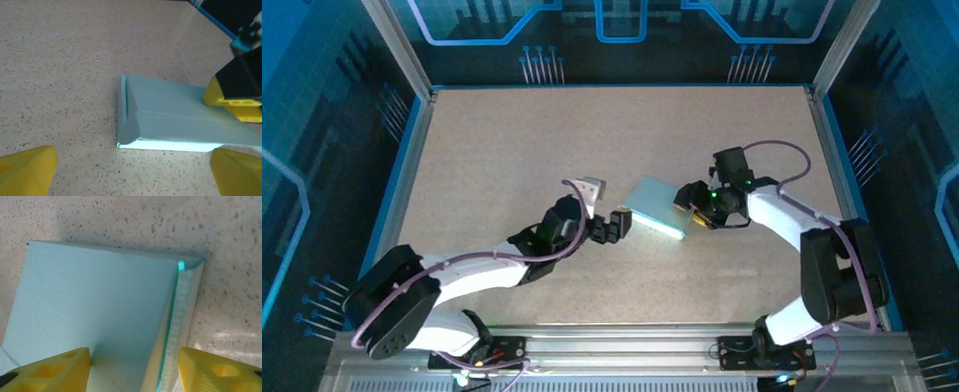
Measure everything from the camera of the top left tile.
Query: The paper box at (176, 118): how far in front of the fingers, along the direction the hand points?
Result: Close to 0.079 metres.
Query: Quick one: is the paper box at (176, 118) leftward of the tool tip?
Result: No.
